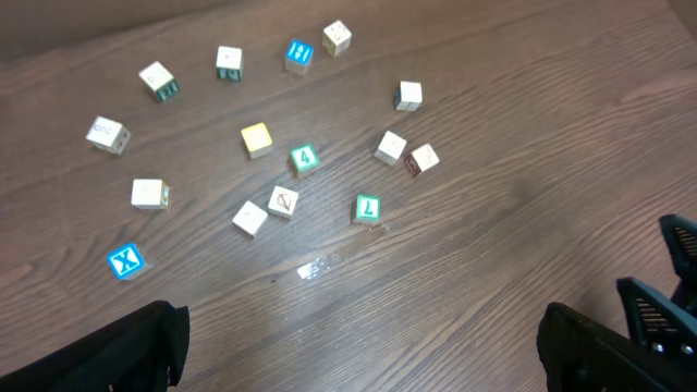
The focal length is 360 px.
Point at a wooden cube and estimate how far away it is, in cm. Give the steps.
Position in the image: (107, 135)
Opposite edges: (101, 148), (115, 122)
Apparent size = √((115 − 101)² + (148 − 122)²) = 30 px
Actual size ≈ 3.4 cm
Distance from the camera = focal length × actual size / apparent size = 360 × 3.4 / 30 = 40.8 cm
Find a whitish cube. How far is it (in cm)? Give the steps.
Position in the image: (407, 93)
Opposite edges: (394, 96), (422, 96)
Apparent size = 422 − 394 = 28 px
Actual size ≈ 3.9 cm
Distance from the camera = focal length × actual size / apparent size = 360 × 3.9 / 28 = 50.1 cm
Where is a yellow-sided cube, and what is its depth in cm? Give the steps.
Position in the image: (255, 134)
Opposite edges: (252, 126), (263, 155)
Apparent size = √((263 − 252)² + (155 − 126)²) = 31 px
Actual size ≈ 3.8 cm
Distance from the camera = focal length × actual size / apparent size = 360 × 3.8 / 31 = 44.1 cm
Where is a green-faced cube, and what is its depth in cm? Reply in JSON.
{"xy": [160, 82], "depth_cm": 43.6}
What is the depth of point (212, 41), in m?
0.496
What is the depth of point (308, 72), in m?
0.513
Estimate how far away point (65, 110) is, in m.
0.436
